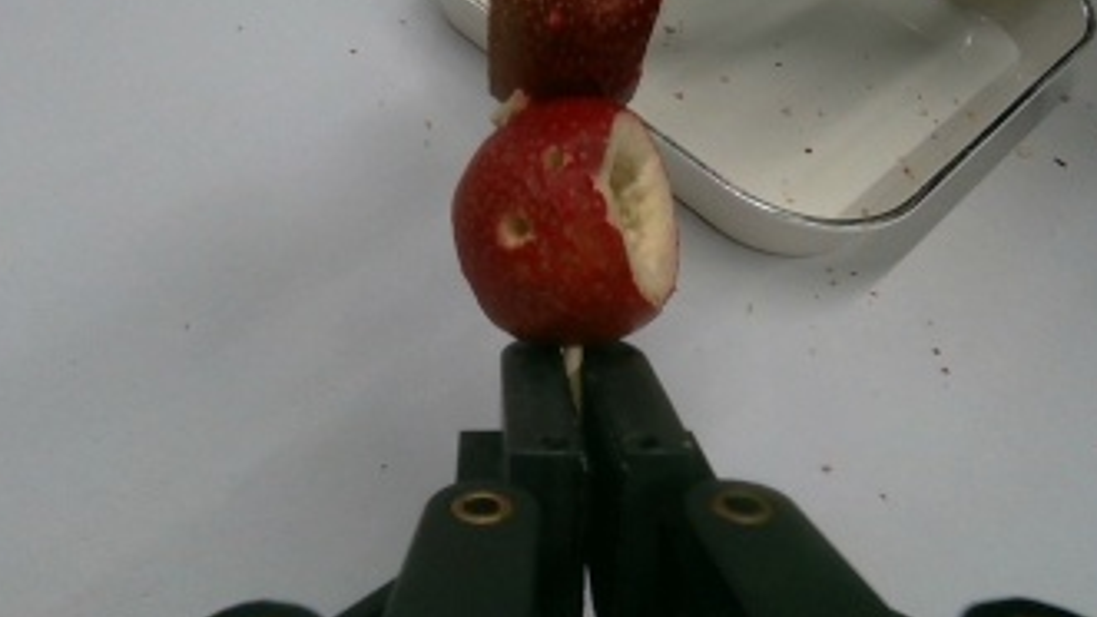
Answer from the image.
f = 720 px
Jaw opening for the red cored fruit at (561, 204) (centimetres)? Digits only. 2.6
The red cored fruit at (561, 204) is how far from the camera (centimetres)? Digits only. 7.9
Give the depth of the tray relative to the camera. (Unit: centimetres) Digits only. 20.0
